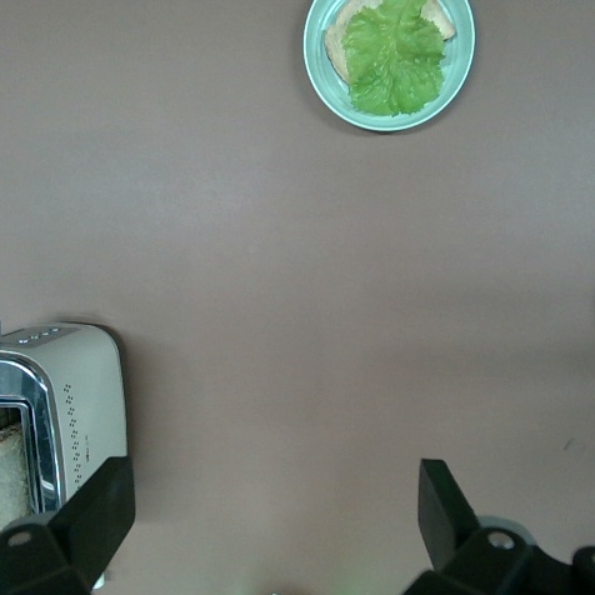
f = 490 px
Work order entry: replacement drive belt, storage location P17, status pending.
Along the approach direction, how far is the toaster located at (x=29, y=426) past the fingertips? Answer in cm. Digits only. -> 32.0
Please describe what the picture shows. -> A light-coloured toaster holding bread and a pale turquoise plate with bread and a lettuce leaf rest on a plain greyish surface, with two black gripper fingers visible at the lower edge.
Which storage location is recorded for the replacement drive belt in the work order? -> The recorded storage location is P17.
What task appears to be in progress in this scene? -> Preparing a sandwich
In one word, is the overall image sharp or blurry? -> Sharp
